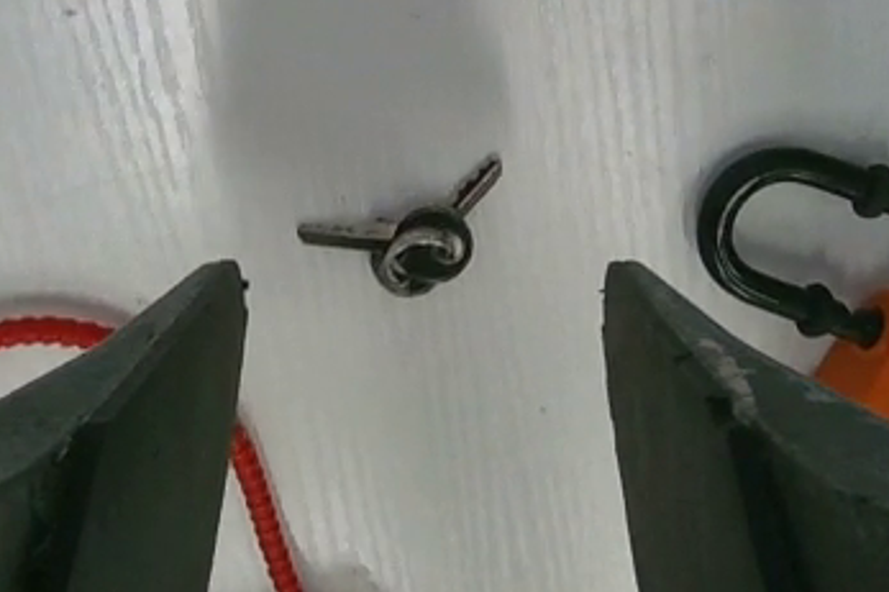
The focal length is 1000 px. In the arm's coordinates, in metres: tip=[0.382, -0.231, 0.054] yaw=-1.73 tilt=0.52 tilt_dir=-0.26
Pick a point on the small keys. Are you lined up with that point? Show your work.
Small keys: at (408, 247)
Where the gripper would land: (409, 180)
Error right in the picture ≈ -0.001 m
Error up in the picture ≈ -0.013 m
Picture right, in the arm's axes = (cos(yaw), sin(yaw)) = (cos(-1.73), sin(-1.73)) = (-0.159, -0.987)
Picture up, in the arm's axes = (-sin(yaw), cos(yaw)) = (0.987, -0.159)
Move = error right × picture right + error up × picture up = -0.001 × (-0.159, -0.987) + (-0.013) × (0.987, -0.159) = (-0.013, 0.003) m
Target = tip + move = (0.382, -0.231) + (-0.013, 0.003) = (0.369, -0.228) m
Length of the move = √((-0.013)² + 0.003²) = 0.013 m
Lined up (within 0.02 m)? 0.013 < 0.02, so yes
